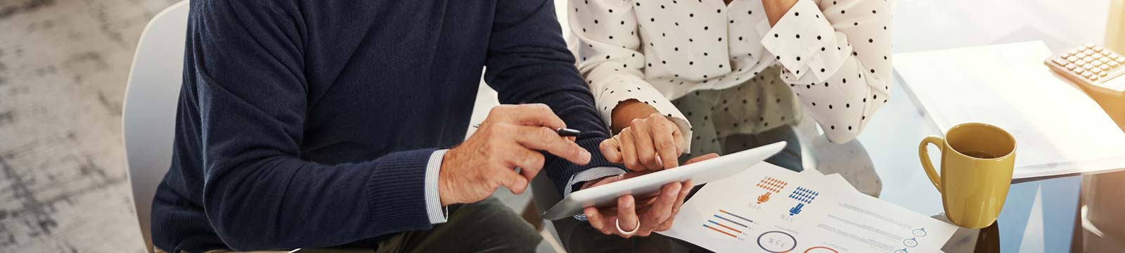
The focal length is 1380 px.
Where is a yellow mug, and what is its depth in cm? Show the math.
Position in the image: (972, 171)
Endpoints: (971, 123), (972, 228)
Size in pixels = √((972 − 971)² + (228 − 123)²) = 105 px
True size ≈ 10.2 cm
Distance from the camera = focal length × true size / size in pixels = 1380 × 10.2 / 105 = 134.1 cm
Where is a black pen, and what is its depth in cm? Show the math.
Position in the image: (558, 131)
Endpoints: (472, 125), (581, 133)
Size in pixels = √((581 − 472)² + (133 − 125)²) = 109 px
True size ≈ 10.5 cm
Distance from the camera = focal length × true size / size in pixels = 1380 × 10.5 / 109 = 132.9 cm
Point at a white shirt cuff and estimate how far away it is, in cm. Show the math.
Position in the image: (432, 189)
Endpoints: (434, 151), (436, 223)
Size in pixels = √((436 − 434)² + (223 − 151)²) = 72 px
True size ≈ 7.0 cm
Distance from the camera = focal length × true size / size in pixels = 1380 × 7.0 / 72 = 134.2 cm
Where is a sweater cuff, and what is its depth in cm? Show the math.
Position in the image: (399, 190)
Endpoints: (394, 226), (405, 151)
Size in pixels = √((405 − 394)² + (226 − 151)²) = 76 px
True size ≈ 7.4 cm
Distance from the camera = focal length × true size / size in pixels = 1380 × 7.4 / 76 = 134.4 cm
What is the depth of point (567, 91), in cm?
161.8
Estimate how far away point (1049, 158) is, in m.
1.444
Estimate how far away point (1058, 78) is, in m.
1.591
